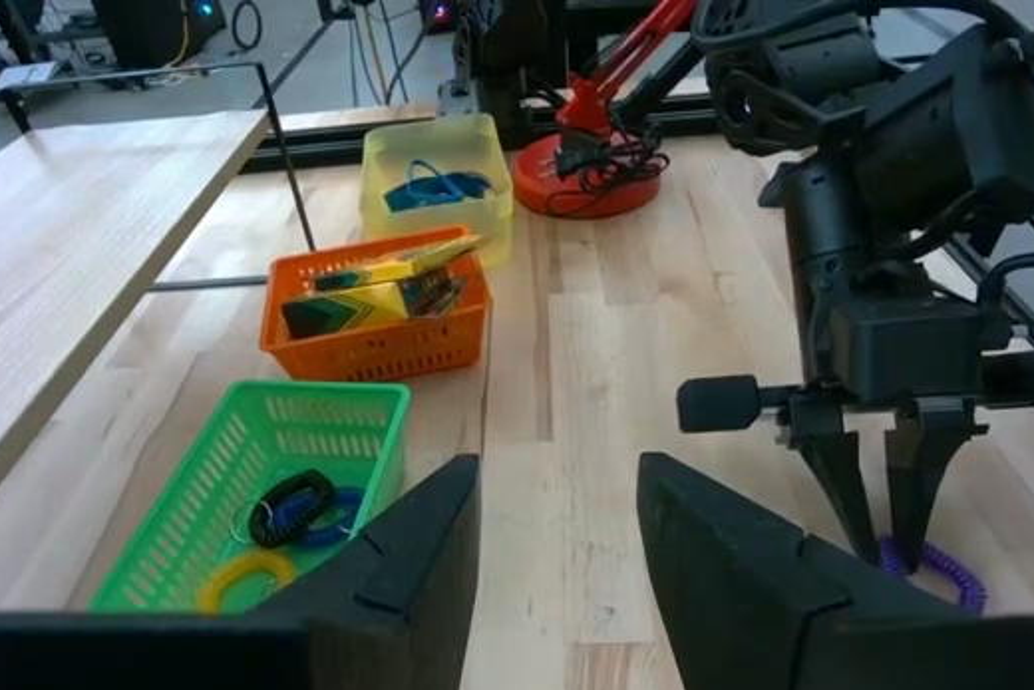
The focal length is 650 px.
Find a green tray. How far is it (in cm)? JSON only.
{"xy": [285, 428], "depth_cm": 39.4}
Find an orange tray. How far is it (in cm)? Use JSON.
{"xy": [404, 348], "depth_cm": 43.8}
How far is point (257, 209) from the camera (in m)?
0.679
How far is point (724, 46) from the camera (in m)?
0.324
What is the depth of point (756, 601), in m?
0.068
